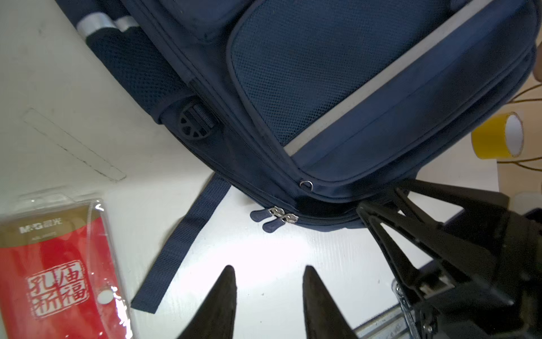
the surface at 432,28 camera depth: 15.4 centimetres
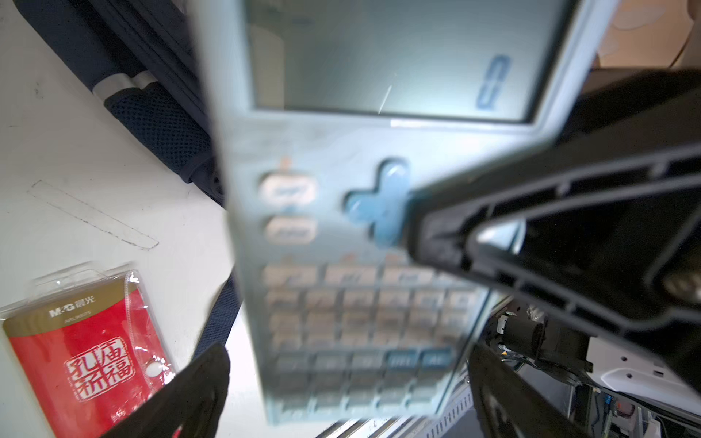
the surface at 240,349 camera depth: 25.7 centimetres
